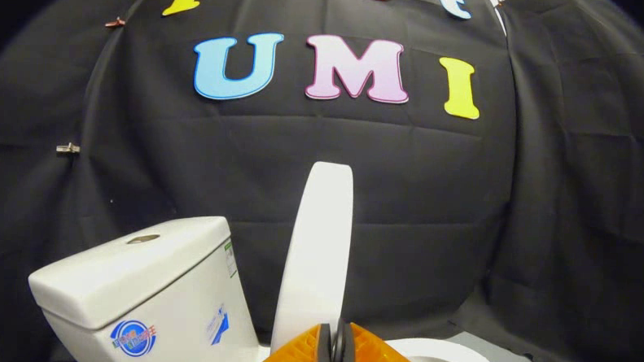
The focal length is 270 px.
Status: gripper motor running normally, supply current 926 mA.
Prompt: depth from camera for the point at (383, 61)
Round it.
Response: Roughly 34 in

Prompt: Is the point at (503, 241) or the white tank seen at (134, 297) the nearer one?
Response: The white tank seen at (134, 297)

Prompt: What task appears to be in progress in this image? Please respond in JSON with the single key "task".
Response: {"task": "operating the lid or seat of a toilet with a gripper"}

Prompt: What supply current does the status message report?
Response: 926 mA

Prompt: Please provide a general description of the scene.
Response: A white toilet with a raised lid stands in front of a dark cloth backdrop decorated with colourful cut-out letters. The orange tips of a gripper are visible at the bottom edge of the view.

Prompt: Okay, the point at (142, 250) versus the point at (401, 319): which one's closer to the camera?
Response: The point at (142, 250)

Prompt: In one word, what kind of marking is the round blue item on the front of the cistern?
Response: Sticker

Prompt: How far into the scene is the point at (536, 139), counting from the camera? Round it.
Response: Roughly 34 in

